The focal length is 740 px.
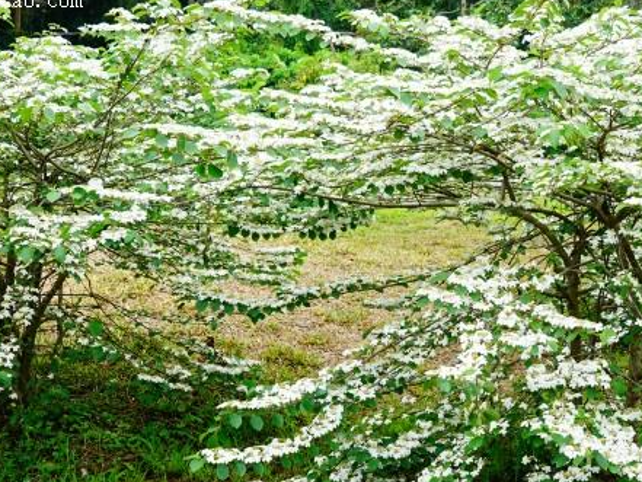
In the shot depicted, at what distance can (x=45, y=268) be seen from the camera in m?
4.28

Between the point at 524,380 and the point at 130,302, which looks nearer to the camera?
the point at 524,380

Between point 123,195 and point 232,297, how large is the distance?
116 cm

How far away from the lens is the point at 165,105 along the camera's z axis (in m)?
3.61

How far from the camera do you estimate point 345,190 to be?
11.1ft

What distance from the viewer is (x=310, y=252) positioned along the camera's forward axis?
9.33 m

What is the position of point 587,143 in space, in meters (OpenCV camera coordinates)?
(1.09, -0.40, 3.06)

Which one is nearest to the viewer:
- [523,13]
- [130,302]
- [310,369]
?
[523,13]

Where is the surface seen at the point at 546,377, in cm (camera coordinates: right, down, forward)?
(86, 52, 282)

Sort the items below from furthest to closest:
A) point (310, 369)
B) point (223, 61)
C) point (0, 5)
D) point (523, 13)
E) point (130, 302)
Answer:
point (130, 302), point (310, 369), point (223, 61), point (0, 5), point (523, 13)

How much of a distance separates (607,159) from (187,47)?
1.87 metres

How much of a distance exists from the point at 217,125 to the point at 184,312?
290 centimetres

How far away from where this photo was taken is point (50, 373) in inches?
177

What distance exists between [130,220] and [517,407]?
1.74 m

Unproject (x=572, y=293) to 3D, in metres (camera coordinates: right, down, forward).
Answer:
(1.15, 0.24, 3.40)

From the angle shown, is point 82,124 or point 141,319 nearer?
point 82,124

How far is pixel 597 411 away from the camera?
2.71 meters

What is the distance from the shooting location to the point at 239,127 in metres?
3.39

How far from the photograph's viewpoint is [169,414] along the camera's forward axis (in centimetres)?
453

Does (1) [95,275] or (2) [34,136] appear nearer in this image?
(2) [34,136]

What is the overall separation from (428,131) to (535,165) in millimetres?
465

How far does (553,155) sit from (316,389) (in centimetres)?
140

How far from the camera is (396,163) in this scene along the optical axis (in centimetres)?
312
